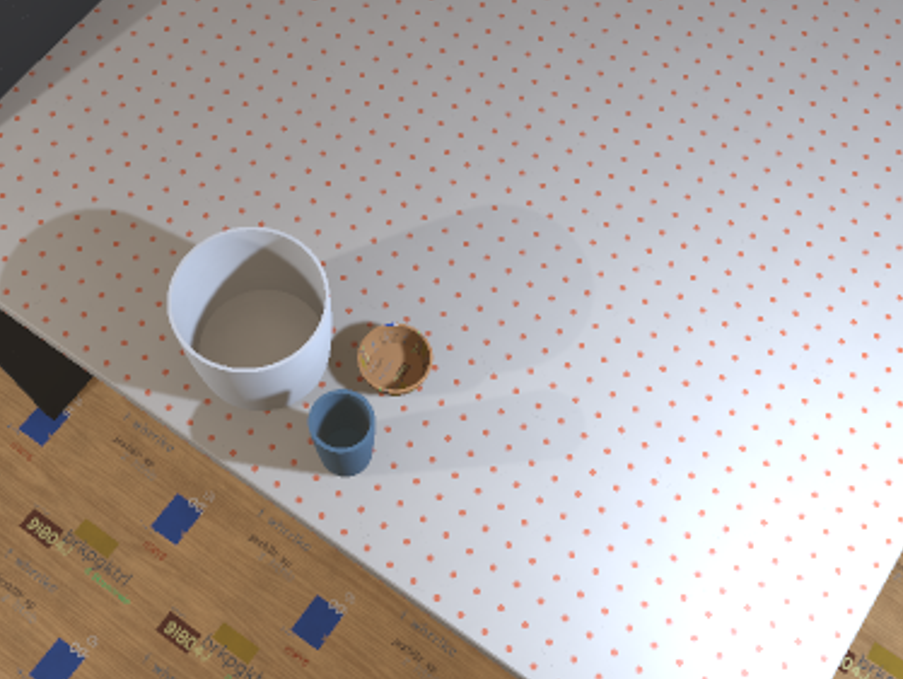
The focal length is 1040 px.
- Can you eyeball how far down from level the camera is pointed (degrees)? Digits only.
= 66
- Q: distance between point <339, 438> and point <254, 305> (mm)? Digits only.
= 166
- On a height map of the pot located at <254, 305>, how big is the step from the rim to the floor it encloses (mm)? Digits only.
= 110
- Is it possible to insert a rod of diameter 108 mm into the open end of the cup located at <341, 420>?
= Nope
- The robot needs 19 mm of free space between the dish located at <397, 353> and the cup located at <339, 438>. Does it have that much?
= Yep
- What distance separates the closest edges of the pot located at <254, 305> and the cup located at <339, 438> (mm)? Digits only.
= 35
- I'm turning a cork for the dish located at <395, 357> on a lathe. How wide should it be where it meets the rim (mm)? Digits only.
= 67
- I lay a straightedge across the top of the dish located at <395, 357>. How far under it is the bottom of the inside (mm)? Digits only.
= 27
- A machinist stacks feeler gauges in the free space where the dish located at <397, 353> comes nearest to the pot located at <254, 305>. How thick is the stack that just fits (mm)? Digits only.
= 27
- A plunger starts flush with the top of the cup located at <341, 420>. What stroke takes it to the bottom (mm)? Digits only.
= 86
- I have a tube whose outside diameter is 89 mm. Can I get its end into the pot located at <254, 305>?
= Yep
